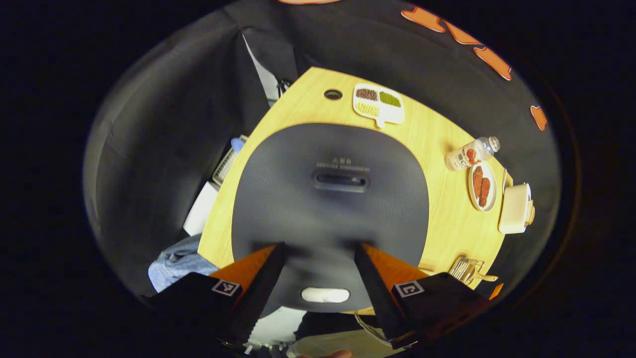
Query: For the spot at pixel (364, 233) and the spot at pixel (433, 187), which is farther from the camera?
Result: The spot at pixel (433, 187), I'd say.
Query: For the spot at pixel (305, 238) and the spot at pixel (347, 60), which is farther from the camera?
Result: The spot at pixel (347, 60), I'd say.
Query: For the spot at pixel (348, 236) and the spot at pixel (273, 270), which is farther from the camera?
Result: The spot at pixel (348, 236), I'd say.
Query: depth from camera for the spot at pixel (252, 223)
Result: 0.146 m.
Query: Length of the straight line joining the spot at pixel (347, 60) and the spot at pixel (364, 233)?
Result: Roughly 0.640 m in a straight line.
